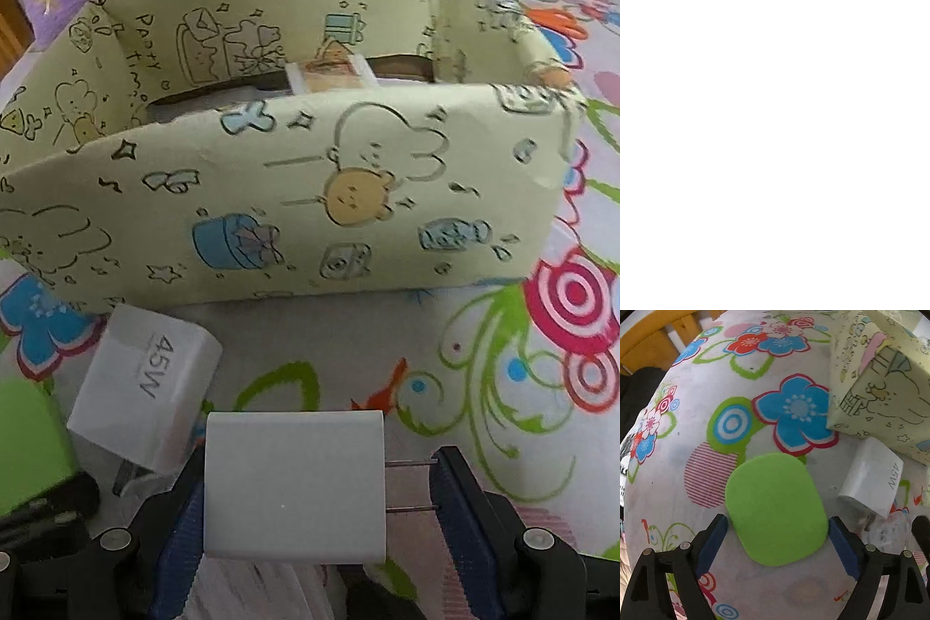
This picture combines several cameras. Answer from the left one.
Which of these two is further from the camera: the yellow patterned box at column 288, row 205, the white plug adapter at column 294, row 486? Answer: the yellow patterned box
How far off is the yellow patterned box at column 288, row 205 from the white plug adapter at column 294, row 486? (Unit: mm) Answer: around 74 millimetres
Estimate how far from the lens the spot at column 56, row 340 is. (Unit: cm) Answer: around 18.8 centimetres
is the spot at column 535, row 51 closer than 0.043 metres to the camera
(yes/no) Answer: no
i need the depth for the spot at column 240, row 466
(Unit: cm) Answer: around 9.6 centimetres
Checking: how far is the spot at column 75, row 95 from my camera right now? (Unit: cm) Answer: around 15.9 centimetres
